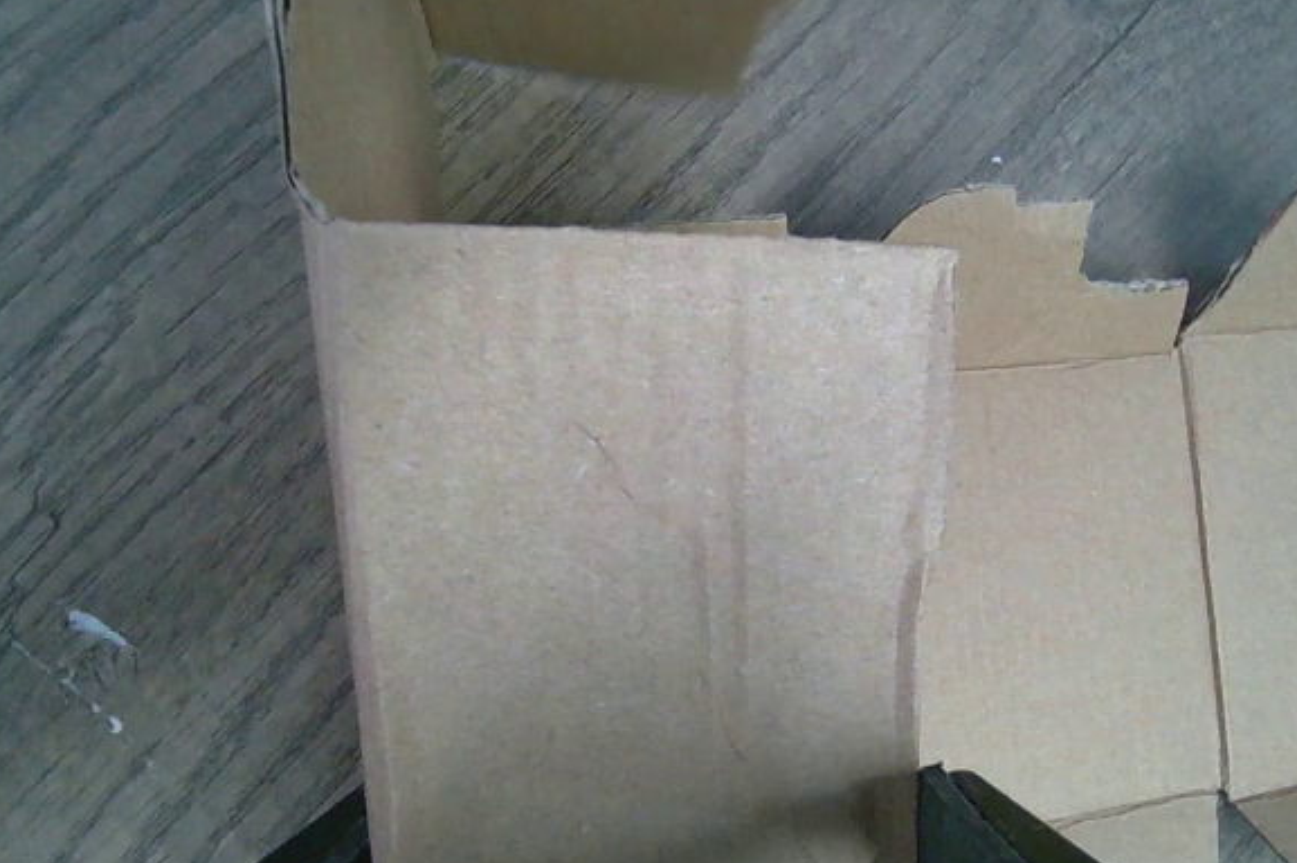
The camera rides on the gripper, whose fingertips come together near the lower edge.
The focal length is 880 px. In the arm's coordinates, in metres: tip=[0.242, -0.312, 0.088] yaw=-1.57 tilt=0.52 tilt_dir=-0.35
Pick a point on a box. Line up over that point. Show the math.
Box: pixel (641, 464)
Spot straight below the gripper: (673, 825)
Error right in the image ≈ -0.006 m
Error up in the image ≈ 0.038 m
Image right, in the arm's axes = (cos(yaw), sin(yaw)) = (cos(-1.57), sin(-1.57)) = (0.001, -1.000)
Image up, in the arm's axes = (-sin(yaw), cos(yaw)) = (1.000, 0.001)
Move = error right × image right + error up × image up = -0.006 × (0.001, -1.000) + 0.038 × (1.000, 0.001) = (0.038, 0.006) m
New position = tip + move = (0.242, -0.312) + (0.038, 0.006) = (0.280, -0.306) m
Length of the move = √(0.038² + 0.006²) = 0.038 m
Already lined up (within 0.02 m)? 0.038 ≥ 0.02, so no
